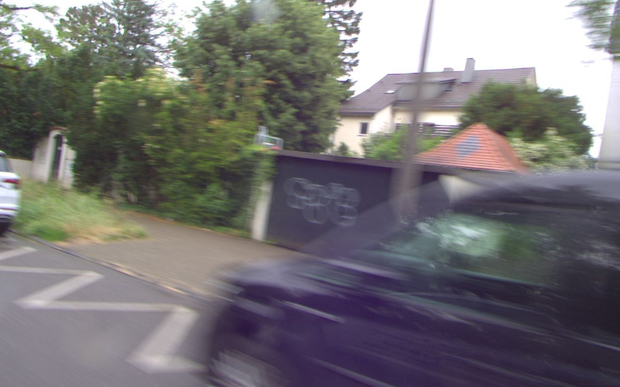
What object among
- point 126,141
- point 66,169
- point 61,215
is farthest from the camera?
point 66,169

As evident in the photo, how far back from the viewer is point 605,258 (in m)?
1.58

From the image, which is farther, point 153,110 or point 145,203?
point 145,203

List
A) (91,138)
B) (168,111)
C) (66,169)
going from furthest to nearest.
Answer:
(66,169) → (91,138) → (168,111)

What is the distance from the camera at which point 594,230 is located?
165 centimetres

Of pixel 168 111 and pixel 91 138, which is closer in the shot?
pixel 168 111

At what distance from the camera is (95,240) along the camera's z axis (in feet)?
28.4

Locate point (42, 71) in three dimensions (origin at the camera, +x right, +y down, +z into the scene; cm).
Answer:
(-1130, -499, 1920)

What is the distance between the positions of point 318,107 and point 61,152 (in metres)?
11.6

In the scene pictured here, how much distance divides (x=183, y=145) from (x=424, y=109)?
7697mm

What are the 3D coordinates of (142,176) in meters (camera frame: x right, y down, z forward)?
(-5.25, -0.51, 13.90)

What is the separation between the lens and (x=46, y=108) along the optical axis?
63.8 ft

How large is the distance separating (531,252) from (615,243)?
1.03 feet

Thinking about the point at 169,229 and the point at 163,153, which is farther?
the point at 163,153

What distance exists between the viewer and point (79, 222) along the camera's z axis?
897 centimetres

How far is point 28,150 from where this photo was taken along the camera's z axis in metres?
20.5

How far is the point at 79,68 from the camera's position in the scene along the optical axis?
785 inches

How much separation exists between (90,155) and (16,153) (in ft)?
22.6

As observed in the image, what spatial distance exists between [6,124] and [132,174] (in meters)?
9.13

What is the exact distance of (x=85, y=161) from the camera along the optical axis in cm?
1648

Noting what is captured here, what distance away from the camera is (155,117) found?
1284cm

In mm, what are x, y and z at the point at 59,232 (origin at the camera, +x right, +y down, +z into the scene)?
(-4773, 726, 8591)

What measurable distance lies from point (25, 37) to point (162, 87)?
22.9ft
